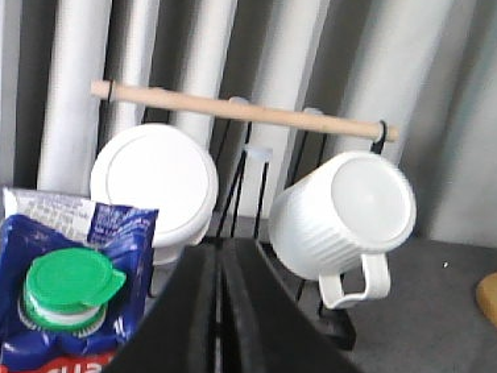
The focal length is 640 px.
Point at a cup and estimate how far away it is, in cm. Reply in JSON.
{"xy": [338, 222], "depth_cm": 44.5}
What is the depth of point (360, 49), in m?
0.676
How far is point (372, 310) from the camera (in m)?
0.602
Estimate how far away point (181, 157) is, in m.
0.449
